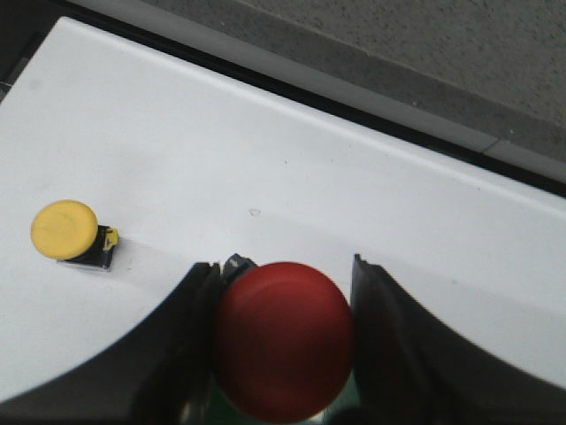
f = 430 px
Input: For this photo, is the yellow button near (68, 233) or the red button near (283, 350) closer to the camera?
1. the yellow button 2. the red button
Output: 2. the red button
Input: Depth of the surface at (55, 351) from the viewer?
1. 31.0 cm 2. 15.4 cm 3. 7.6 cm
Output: 1. 31.0 cm
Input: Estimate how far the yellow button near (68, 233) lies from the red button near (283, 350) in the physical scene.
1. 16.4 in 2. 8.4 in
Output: 2. 8.4 in
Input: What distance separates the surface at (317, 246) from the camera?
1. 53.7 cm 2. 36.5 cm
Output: 2. 36.5 cm
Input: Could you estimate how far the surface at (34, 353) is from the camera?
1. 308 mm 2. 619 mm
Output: 1. 308 mm
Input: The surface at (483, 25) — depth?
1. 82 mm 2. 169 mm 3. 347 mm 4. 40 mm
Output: 3. 347 mm
